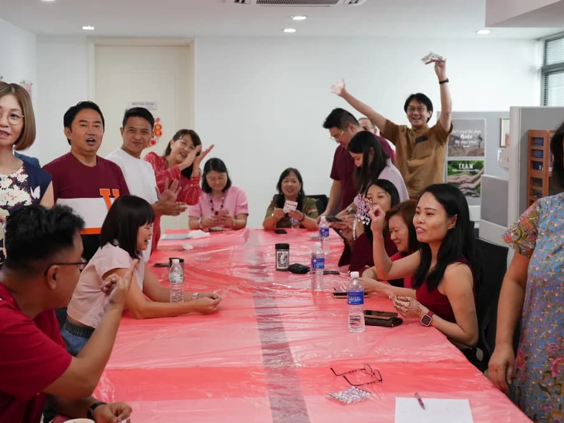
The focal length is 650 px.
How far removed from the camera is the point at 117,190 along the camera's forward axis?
3.06m

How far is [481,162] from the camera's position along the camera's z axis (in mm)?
6788

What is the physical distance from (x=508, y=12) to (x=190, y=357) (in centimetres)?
318

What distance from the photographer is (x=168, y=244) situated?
443 centimetres

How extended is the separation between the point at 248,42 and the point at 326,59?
893mm

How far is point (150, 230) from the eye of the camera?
2.55m

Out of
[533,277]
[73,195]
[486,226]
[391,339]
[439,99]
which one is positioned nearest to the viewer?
[533,277]

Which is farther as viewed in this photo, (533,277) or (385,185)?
(385,185)

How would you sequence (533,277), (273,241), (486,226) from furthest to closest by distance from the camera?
1. (486,226)
2. (273,241)
3. (533,277)

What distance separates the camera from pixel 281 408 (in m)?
1.74

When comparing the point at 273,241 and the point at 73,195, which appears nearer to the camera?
the point at 73,195

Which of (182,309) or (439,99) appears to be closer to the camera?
(182,309)

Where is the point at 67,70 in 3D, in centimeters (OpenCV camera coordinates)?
(-236, -155, 713)

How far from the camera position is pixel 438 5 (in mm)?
5402

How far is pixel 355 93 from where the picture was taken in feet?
24.4

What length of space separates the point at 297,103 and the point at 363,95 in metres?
0.75

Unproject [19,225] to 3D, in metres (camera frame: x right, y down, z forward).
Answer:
(-0.61, 0.03, 1.50)

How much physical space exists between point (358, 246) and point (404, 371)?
1.48 metres

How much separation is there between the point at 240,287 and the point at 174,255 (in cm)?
98

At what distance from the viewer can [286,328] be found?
247cm

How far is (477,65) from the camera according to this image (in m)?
7.48

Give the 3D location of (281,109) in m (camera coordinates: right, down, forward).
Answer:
(0.00, -1.16, 7.40)

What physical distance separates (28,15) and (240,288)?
3981 millimetres
